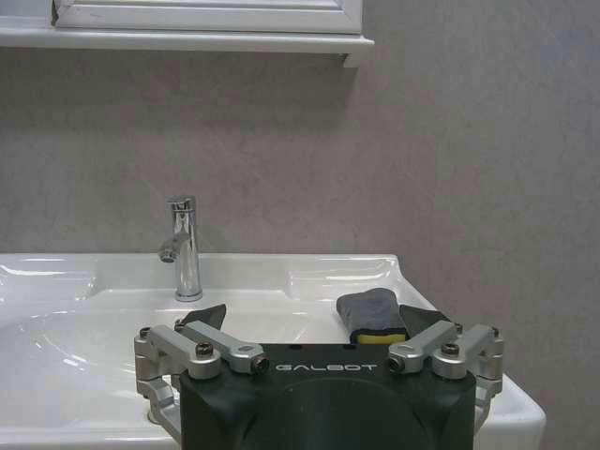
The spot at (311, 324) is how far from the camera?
0.607 m.
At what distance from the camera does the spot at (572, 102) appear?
0.722 m.
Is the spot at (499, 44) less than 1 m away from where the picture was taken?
Yes.
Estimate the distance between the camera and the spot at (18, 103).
0.690 m.
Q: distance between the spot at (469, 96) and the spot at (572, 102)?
0.210 m.
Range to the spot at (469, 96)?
0.714 m.
